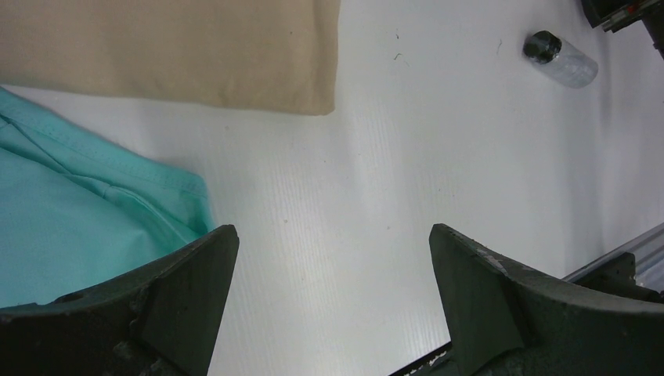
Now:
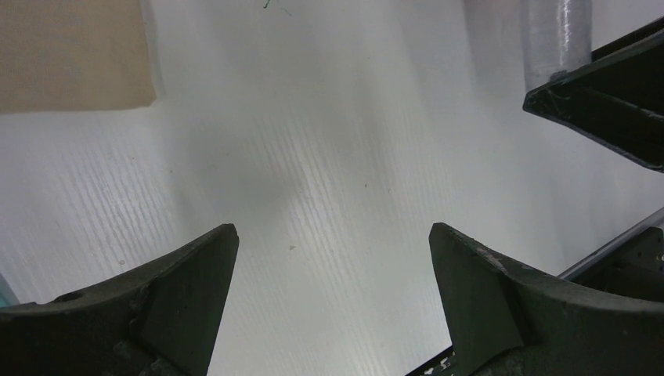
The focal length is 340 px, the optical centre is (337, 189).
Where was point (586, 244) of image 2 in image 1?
[581, 256]
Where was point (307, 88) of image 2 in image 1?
[412, 114]
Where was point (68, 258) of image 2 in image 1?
[256, 213]
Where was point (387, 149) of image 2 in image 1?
[456, 163]
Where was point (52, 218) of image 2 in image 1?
[252, 183]
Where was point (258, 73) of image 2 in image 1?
[385, 100]
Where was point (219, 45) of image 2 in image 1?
[365, 79]
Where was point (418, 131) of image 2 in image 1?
[476, 153]
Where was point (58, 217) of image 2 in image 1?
[256, 183]
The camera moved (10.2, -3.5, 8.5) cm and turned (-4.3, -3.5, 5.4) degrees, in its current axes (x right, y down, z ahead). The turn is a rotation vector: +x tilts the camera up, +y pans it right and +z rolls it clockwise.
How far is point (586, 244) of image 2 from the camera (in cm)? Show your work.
Same point in image 1: (581, 256)
Lens distortion: small
With the camera's turn undone = (581, 256) rotated by (4.3, 3.5, -5.4) degrees = (616, 207)
Shift in y = 207 - 244 = -37 px
Pixels from centre = 207 - 189 = 18 px
Depth = (focal length * move down - pixels from centre * move ahead) / shift = (340 * (-3.5) - 18 * 8.5) / (-37) = (-1190 - 153) / (-37) = -1343 / (-37) = 36.3 cm
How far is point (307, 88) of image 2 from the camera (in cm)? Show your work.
Same point in image 1: (412, 114)
Lens distortion: small
With the camera's turn undone = (412, 114) rotated by (4.3, 3.5, -5.4) degrees = (427, 77)
Shift in x = 427 - 307 = 120 px
Pixels from centre = 427 - 337 = 90 px
Depth = (focal length * move right - pixels from centre * move ahead) / shift = (340 * 10.2 - 90 * 8.5) / 120 = (3468 - 765) / 120 = 2703 / 120 = 22.5 cm
